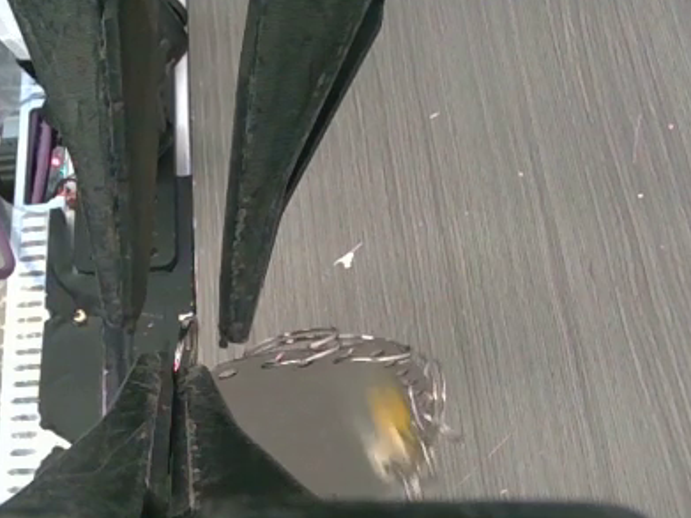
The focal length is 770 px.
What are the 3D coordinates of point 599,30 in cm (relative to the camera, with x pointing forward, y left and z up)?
(57.8, -17.1, 15.7)

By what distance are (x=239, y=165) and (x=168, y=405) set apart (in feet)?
0.136

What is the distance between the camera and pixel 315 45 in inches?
4.50

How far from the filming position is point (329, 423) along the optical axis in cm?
46.4

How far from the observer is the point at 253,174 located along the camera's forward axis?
0.418 ft

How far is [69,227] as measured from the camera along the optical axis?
500 mm

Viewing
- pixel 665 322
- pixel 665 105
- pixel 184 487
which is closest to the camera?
pixel 184 487

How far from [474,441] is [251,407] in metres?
0.132

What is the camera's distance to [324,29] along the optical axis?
113 millimetres

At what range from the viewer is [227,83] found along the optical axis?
55.3 cm

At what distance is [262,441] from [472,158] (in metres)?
0.233

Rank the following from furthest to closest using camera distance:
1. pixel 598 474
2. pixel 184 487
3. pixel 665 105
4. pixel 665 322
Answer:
pixel 665 105 → pixel 665 322 → pixel 598 474 → pixel 184 487

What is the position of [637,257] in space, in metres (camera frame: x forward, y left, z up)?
(0.515, -0.175, 0.000)

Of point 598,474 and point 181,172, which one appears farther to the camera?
point 181,172

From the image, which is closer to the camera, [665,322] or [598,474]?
[598,474]

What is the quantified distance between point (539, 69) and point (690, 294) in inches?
6.98

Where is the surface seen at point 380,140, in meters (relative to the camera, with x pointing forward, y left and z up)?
(0.540, -0.021, 0.080)

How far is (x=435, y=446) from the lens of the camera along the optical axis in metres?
0.465

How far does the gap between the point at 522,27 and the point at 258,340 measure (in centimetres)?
29.2

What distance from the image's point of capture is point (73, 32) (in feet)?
0.361

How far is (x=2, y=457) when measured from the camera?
44.4 cm

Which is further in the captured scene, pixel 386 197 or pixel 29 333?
pixel 386 197

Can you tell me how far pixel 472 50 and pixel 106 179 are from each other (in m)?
0.478
